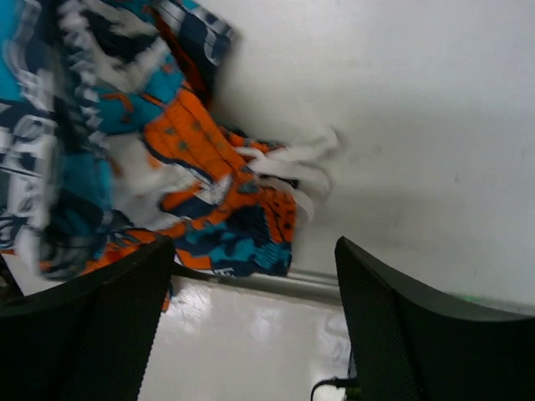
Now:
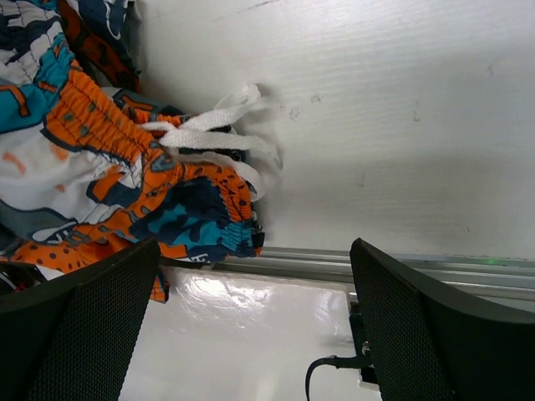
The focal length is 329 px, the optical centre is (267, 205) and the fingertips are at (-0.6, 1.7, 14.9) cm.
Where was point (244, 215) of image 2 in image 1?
[285, 237]
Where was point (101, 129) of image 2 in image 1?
[198, 147]
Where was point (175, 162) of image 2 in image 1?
[257, 186]
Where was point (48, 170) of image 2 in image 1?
[141, 176]
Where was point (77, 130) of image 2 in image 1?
[173, 144]
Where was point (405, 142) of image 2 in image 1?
[443, 197]
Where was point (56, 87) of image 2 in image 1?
[160, 101]
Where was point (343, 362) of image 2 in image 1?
[342, 383]
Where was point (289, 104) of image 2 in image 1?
[353, 148]
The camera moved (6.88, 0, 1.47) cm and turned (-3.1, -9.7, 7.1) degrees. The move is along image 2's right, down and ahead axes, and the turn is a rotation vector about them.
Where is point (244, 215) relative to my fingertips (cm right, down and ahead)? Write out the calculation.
In image 1: (285, 237)
Lens distortion: small
With the camera's turn undone = (285, 237) rotated by (3.1, 9.7, -7.1) degrees = (344, 214)
Shift in x = 344 − 244 = 100 px
Pixels from centre = 344 − 267 = 77 px
Depth = (focal length × move right − pixels from centre × move ahead) / shift = (329 × 6.88 − 77 × 1.47) / 100 = (2263.52 − 113.19) / 100 = 2150.33 / 100 = 21.5 cm
Right of the camera = (x − centre x) × depth / focal length = (244 − 267) × 21.5 / 329 = -1.5 cm
Down from the camera = (y − centre y) × depth / focal length = (215 − 205) × 21.5 / 329 = 0.7 cm
Offset = (right, down, depth) − fingertips = (-1.5, 0.7, 21.5) − (-0.6, 1.7, 14.9) = (-0.9, -1.0, 6.6) cm
Would the fingertips close on that exact spot? no
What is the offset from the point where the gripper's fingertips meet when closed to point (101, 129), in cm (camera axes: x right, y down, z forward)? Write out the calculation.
In image 1: (198, 147)
Lens distortion: small
With the camera's turn undone = (198, 147) rotated by (3.1, 9.7, -7.1) degrees = (247, 135)
Shift in x = 247 − 101 = 146 px
Pixels from centre = 247 − 267 = -20 px
Depth = (focal length × move right − pixels from centre × move ahead) / shift = (329 × 6.88 − (-20) × 1.47) / 146 = (2263.52 − (-29.4)) / 146 = 2292.92 / 146 = 15.7 cm
Right of the camera = (x − centre x) × depth / focal length = (101 − 267) × 15.7 / 329 = -7.9 cm
Down from the camera = (y − centre y) × depth / focal length = (129 − 205) × 15.7 / 329 = -3.6 cm
Offset = (right, down, depth) − fingertips = (-7.9, -3.6, 15.7) − (-0.6, 1.7, 14.9) = (-7.3, -5.3, 0.8) cm
Would the fingertips close on that exact spot? no
